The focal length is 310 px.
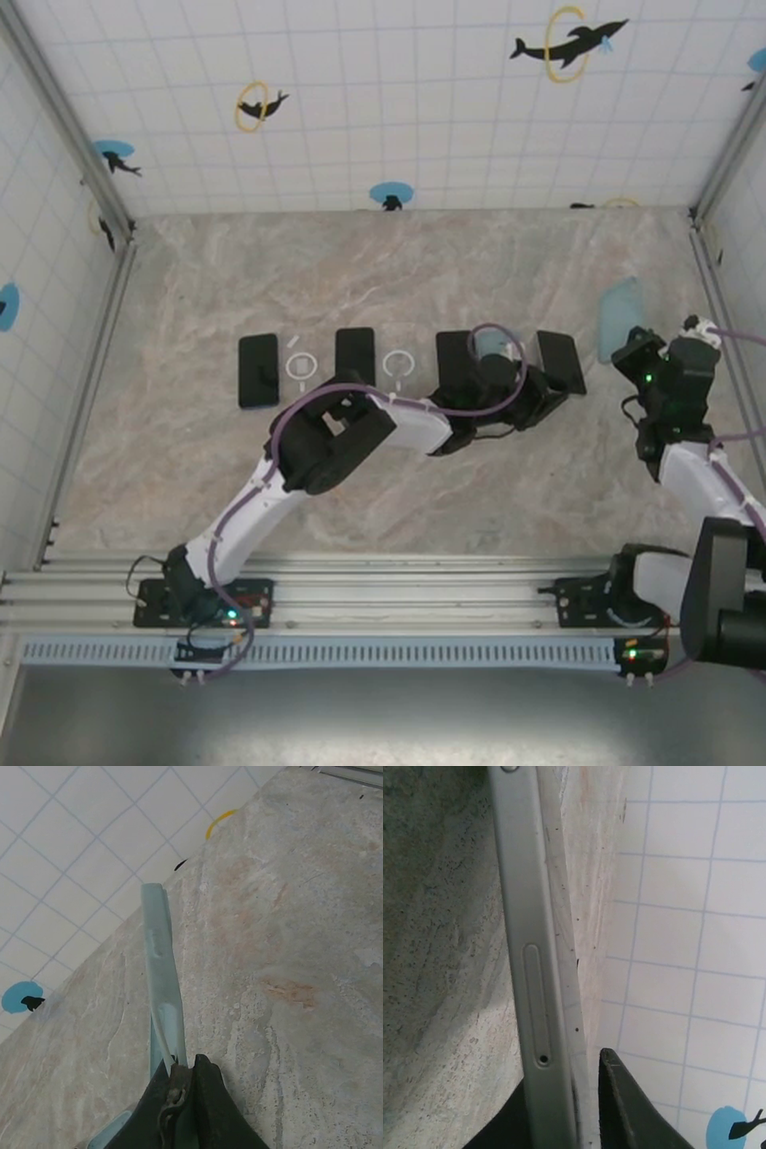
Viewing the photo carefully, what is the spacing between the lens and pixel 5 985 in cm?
54.7

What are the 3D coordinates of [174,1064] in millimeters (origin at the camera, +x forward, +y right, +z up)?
(83, -5, -29)

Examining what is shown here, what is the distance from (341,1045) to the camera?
21.1cm

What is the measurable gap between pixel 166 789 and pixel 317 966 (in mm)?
332

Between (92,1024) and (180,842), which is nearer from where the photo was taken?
(92,1024)

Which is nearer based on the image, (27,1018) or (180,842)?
(180,842)

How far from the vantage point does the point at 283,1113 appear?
213 mm

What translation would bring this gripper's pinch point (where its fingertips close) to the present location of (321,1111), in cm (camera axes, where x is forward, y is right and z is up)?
(10.5, 8.4, -6.3)

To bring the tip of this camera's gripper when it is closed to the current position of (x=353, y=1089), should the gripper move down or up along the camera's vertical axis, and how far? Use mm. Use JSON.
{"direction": "down", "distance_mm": 47}

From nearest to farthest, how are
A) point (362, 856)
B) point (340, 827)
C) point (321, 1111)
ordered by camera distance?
point (321, 1111) < point (362, 856) < point (340, 827)

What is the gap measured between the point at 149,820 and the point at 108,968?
0.227 meters

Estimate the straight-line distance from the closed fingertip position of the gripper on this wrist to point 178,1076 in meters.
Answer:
0.017

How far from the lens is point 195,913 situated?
39.6 cm

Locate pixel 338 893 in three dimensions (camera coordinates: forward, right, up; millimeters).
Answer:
(273, 126, 56)

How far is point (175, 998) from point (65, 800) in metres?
0.410

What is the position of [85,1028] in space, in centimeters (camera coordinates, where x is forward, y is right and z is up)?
(42.6, -14.6, -9.9)

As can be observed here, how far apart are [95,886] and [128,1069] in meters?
0.292

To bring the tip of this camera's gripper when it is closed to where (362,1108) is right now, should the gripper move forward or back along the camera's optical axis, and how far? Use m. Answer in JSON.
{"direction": "forward", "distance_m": 0.092}

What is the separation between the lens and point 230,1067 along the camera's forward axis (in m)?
0.255

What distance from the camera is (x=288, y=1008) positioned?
0.249 m

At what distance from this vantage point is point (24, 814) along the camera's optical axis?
402 mm

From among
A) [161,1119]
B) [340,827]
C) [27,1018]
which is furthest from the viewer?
[27,1018]

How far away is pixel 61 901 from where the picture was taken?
0.486 metres

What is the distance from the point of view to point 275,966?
277mm

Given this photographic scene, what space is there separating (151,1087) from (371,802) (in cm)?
34.1

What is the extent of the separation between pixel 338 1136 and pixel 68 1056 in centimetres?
34.5
